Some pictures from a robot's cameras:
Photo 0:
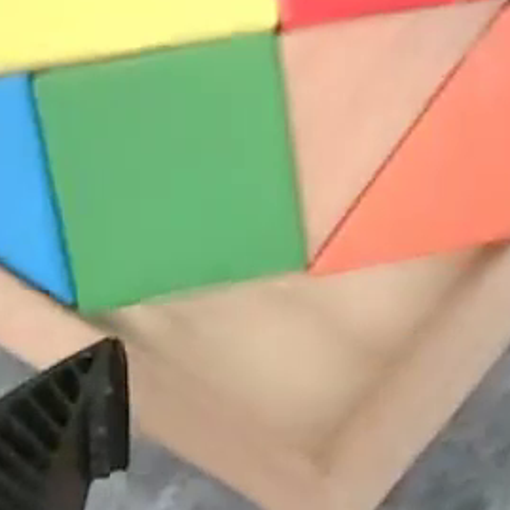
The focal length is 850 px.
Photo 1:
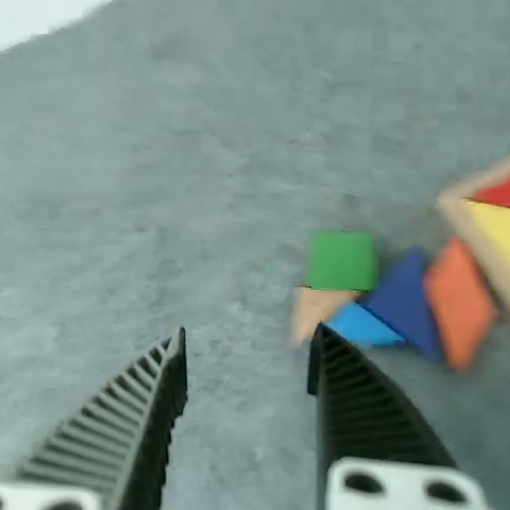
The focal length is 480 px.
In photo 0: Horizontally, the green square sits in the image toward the left.
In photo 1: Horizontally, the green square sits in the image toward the right.
